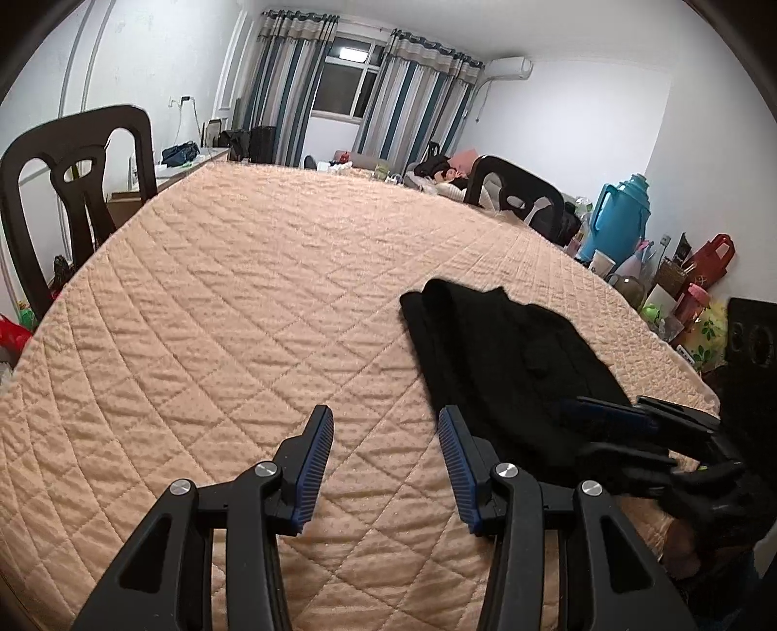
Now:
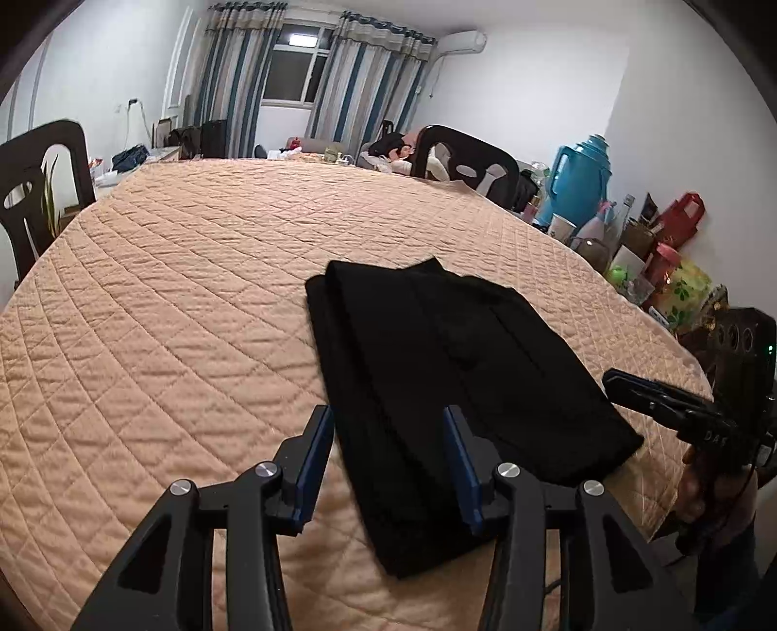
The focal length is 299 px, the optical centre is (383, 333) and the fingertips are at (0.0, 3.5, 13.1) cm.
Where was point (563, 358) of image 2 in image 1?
[606, 380]
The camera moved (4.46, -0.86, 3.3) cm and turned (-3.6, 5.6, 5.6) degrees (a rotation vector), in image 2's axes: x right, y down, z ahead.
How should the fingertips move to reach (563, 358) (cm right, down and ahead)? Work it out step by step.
Same point in image 1: (606, 380)
Lens distortion: too large to triangulate
Depth by eye: about 21.2 cm
Right of the camera: about 14.7 cm
Down from the camera: about 2.0 cm
From the fingertips = (right, down, depth) - fingertips = (14.7, 2.0, 21.2) - (0.0, 3.5, 13.1) = (14.7, -1.5, 8.1) cm
Between the fingers? no
